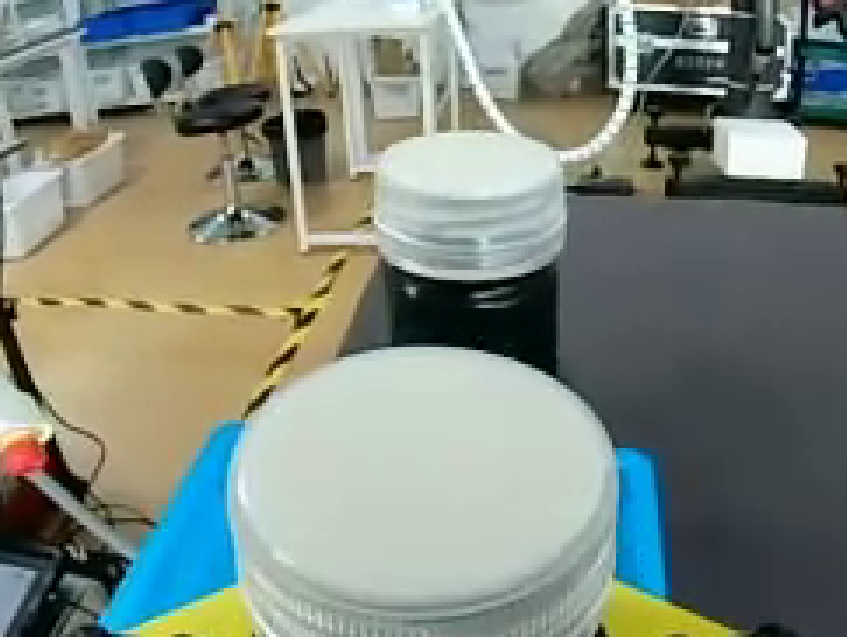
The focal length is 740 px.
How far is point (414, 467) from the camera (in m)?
0.077
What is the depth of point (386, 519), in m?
0.071
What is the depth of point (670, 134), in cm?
279.7
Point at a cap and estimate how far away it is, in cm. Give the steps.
Pixel: (421, 491)
Edge pixels: (236, 537), (614, 537)
Span in pixels = 614 - 236 = 378 px
Actual span ≈ 3.8 cm
Depth = focal length · actual span / span in pixels = 740 · 3.8 / 378 = 7.4 cm
